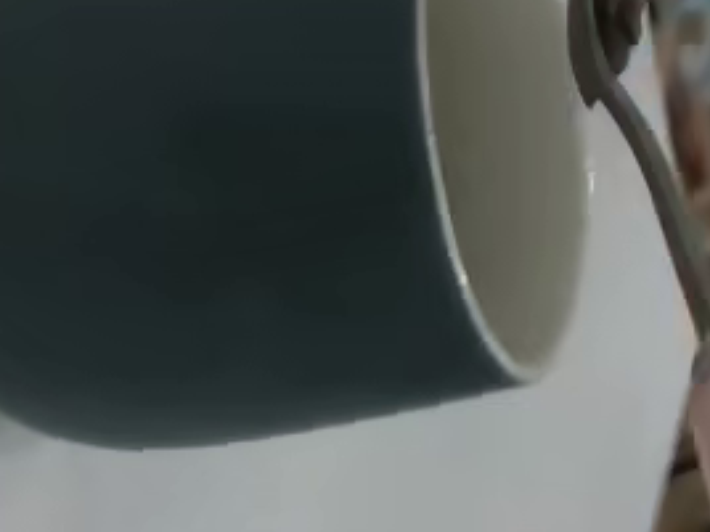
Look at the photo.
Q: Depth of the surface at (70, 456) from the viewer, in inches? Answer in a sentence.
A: The depth of the surface at (70, 456) is 11.2 in.
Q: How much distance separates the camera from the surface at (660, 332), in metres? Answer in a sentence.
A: The estimated depth of the surface at (660, 332) from the camera is 0.795 m.
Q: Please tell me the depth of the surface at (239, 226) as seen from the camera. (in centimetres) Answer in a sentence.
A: The surface at (239, 226) has a depth from the camera of 20.9 cm.
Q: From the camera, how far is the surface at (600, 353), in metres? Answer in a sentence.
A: From where the picture was taken, the surface at (600, 353) is about 0.677 m away.
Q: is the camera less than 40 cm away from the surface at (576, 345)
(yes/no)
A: no
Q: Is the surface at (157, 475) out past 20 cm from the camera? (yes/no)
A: yes
